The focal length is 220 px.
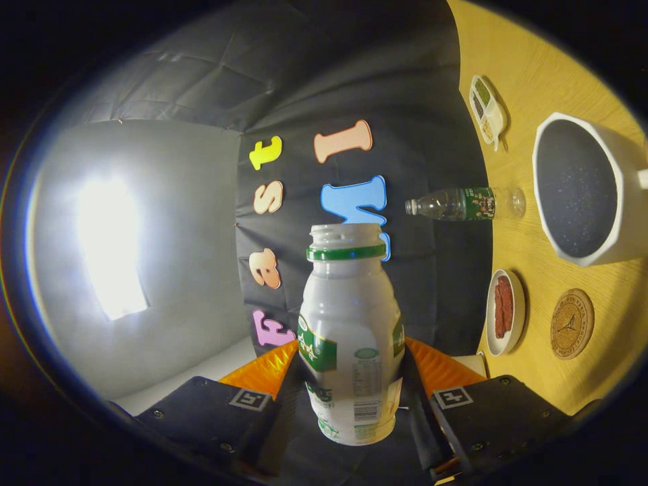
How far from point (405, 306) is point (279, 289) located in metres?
0.662

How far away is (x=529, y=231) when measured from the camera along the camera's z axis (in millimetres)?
243

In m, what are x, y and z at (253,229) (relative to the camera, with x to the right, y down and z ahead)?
(-0.400, -0.086, 1.208)

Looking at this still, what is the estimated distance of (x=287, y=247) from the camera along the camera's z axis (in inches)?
42.15

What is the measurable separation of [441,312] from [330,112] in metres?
1.055

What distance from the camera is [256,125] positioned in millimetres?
1031

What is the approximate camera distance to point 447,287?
2.243ft

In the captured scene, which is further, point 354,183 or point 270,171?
point 270,171

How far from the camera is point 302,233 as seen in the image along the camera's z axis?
3.318ft

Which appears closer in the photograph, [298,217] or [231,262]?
[298,217]

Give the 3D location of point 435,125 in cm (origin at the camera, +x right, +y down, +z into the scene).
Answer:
(39.2, -51.7, 64.1)

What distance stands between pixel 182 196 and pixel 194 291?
0.716 metres

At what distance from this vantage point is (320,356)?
89 mm

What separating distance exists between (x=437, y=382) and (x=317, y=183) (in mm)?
954

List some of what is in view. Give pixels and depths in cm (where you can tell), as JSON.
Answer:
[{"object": "table", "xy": [619, 296]}, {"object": "big white cup", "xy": [592, 189]}, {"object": "round cork coaster", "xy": [572, 323]}, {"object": "clear water bottle", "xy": [468, 204]}, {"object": "small two-part dish", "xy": [486, 110], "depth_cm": 29.6}]

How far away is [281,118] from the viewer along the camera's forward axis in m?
0.935

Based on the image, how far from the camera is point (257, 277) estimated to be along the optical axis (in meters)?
1.236

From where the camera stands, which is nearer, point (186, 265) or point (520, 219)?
point (520, 219)
